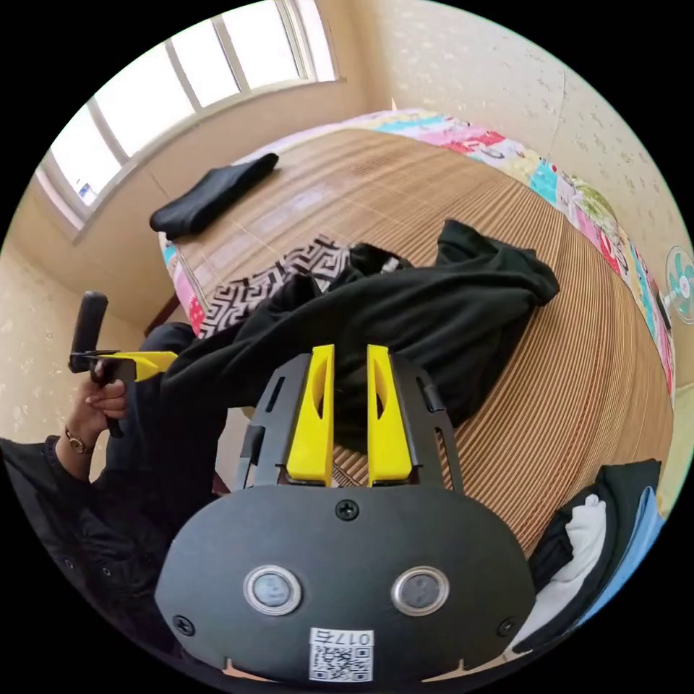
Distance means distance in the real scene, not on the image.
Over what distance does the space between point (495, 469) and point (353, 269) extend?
0.258 metres

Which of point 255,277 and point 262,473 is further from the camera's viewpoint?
point 255,277

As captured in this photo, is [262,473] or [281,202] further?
[281,202]

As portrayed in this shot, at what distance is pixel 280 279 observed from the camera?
23.9 centimetres

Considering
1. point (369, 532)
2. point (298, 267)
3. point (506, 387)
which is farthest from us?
point (298, 267)

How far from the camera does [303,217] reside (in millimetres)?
297

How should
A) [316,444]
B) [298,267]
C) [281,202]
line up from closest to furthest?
[316,444], [298,267], [281,202]

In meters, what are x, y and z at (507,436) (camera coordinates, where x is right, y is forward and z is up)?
(0.160, 0.158, -0.081)

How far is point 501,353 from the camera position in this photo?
173 millimetres

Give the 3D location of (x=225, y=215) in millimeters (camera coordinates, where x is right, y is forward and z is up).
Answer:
(-284, 355, 326)

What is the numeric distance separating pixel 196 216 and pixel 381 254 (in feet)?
1.537

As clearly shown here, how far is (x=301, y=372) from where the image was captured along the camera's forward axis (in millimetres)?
97

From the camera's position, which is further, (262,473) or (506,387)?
(506,387)

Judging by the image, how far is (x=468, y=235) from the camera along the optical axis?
21.3 centimetres

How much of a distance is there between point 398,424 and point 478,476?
0.159 metres

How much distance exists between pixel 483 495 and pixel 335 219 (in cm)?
41.1

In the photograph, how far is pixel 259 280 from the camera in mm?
248

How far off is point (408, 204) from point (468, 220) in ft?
0.341

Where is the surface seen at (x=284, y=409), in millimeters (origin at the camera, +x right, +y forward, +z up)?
(-26, 79, -22)

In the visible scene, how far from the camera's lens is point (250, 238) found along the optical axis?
0.986 ft

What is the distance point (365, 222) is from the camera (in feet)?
0.892

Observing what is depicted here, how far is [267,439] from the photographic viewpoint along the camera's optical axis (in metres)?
0.067

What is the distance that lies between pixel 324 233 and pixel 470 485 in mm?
365
